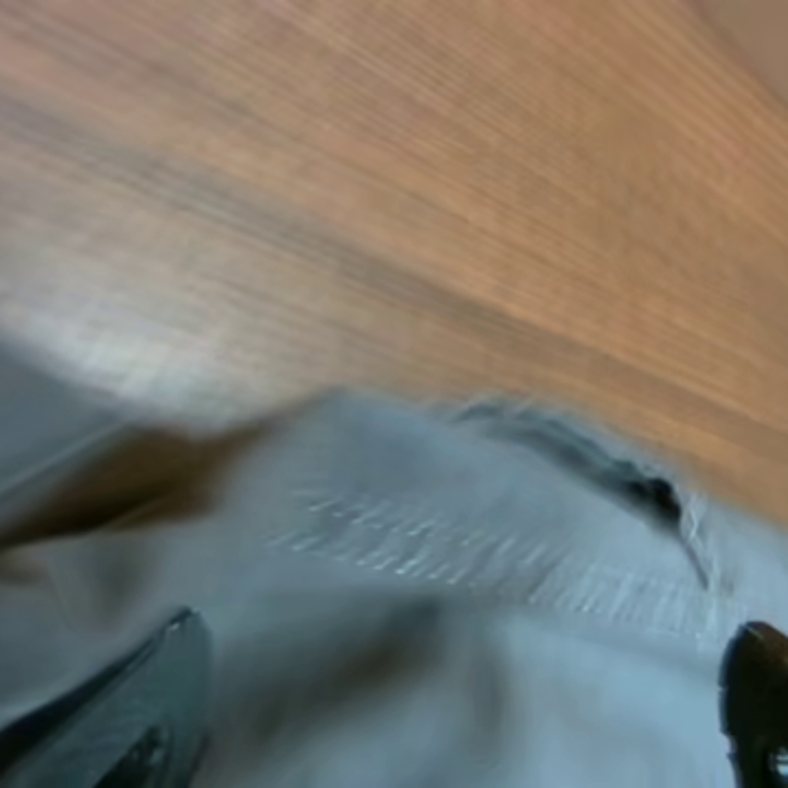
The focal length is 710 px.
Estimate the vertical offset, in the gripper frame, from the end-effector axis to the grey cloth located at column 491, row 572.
down: 1.6 inches
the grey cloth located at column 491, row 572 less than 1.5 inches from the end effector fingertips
no
